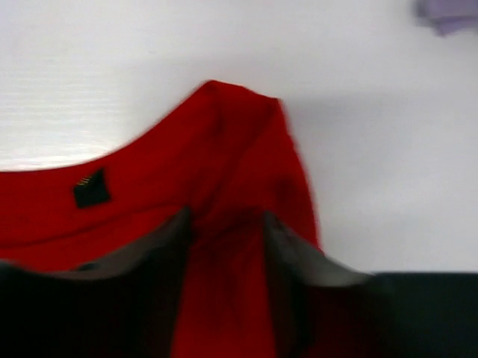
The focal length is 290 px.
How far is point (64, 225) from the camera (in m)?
0.144
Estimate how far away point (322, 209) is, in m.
0.181
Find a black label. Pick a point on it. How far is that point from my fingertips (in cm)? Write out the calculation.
Where the fingertips would meet: at (226, 215), depth: about 14.9 cm
Black label: at (91, 188), depth: about 14.7 cm
Forward = object depth - fingertip depth = 14.7 - 14.9 = -0.2 cm
Right of the fingertips: about -6.8 cm
Down from the fingertips: about -1.4 cm
Straight-line distance = sqrt(forward^2 + right^2 + down^2) = sqrt((-0.2)^2 + (-6.8)^2 + (-1.4)^2) = 6.9 cm
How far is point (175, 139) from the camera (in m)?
0.153
